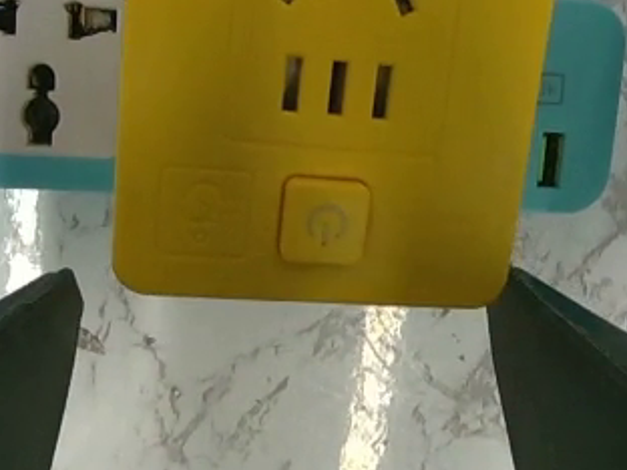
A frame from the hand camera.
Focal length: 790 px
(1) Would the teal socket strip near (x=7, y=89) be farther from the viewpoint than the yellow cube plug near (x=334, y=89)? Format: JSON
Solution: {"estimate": true}
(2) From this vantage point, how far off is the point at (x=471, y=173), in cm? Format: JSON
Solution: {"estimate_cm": 11.3}
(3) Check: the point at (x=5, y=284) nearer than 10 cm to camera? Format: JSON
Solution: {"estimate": false}
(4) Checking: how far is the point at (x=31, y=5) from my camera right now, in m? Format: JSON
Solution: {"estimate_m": 0.155}
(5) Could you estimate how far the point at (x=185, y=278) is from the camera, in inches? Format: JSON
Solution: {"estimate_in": 4.4}
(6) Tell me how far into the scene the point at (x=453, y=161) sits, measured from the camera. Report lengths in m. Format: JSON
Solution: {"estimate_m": 0.112}
